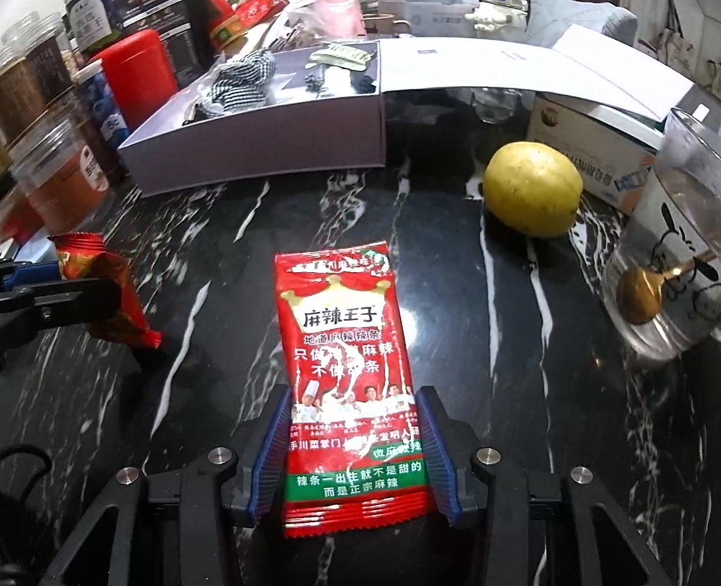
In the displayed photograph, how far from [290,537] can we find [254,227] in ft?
0.57

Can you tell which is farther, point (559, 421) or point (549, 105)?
point (549, 105)

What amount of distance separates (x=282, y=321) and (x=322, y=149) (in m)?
0.14

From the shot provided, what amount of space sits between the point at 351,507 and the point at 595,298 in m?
0.16

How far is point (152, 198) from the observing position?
0.792 ft

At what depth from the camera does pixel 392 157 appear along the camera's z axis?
0.23m

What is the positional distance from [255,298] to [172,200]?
0.490 feet

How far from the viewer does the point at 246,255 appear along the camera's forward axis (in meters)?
0.18

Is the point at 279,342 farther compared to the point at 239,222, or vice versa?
the point at 239,222

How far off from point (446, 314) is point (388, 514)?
0.09 metres

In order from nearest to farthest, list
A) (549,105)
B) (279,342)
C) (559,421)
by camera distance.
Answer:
1. (559,421)
2. (279,342)
3. (549,105)

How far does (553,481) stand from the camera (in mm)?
64

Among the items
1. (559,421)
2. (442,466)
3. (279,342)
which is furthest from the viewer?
(279,342)

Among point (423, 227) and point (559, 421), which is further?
point (423, 227)

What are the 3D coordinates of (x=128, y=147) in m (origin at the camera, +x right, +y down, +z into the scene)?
(-0.192, -0.125, 0.200)

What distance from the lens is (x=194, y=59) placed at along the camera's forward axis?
0.32 meters

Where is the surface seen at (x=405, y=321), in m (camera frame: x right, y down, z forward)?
(0.021, 0.013, 0.150)

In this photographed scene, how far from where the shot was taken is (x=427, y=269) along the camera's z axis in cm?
16.8

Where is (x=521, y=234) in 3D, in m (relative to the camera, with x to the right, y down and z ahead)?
(0.098, -0.037, 0.179)

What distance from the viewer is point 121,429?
0.12 meters

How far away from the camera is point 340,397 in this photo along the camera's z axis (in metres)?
0.11

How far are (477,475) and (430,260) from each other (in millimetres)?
120

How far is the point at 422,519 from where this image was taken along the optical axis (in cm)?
9.9
